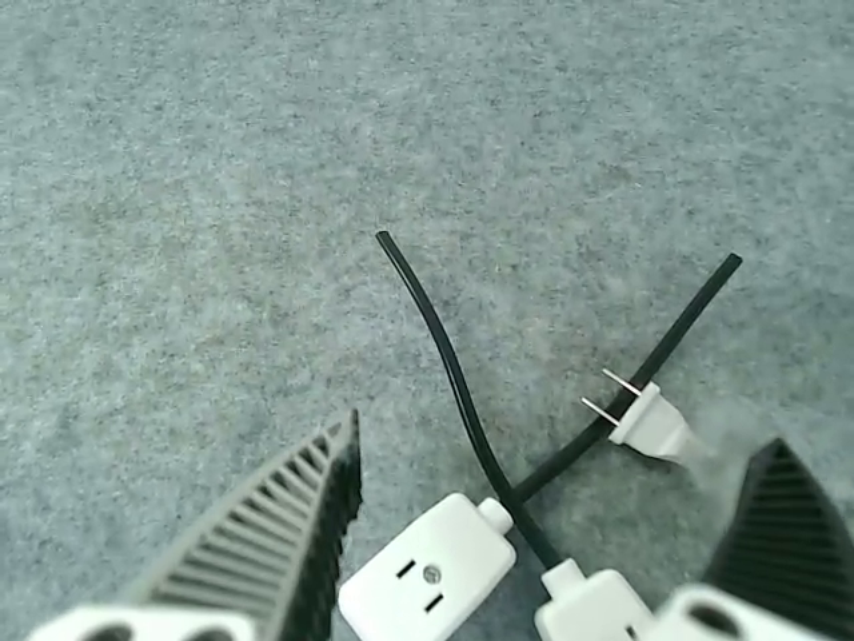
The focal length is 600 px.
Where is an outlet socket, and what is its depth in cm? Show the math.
Location: (427, 582)
Opposite edges: (398, 536), (469, 615)
Apparent span = sqrt((469 - 398)**2 + (615 - 536)**2) = 106 px
True span ~ 3.0 cm
Depth = focal length * true span / apparent span = 600 * 3.0 / 106 = 17.0 cm
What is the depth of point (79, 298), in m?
0.25
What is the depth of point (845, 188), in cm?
26.0
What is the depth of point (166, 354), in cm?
23.5
